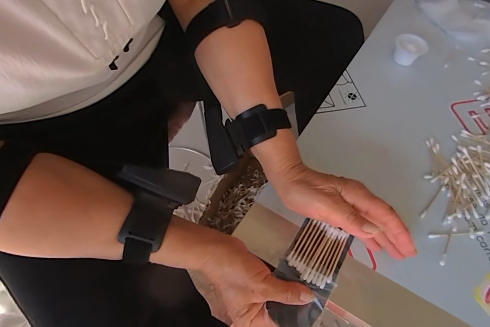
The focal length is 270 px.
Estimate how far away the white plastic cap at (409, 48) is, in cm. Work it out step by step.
Opposite edges: (394, 50), (428, 50)
True size: about 5.9 cm
Apparent size = 428 - 394 = 34 px
Depth = focal length * true size / apparent size = 270 * 5.9 / 34 = 46.9 cm
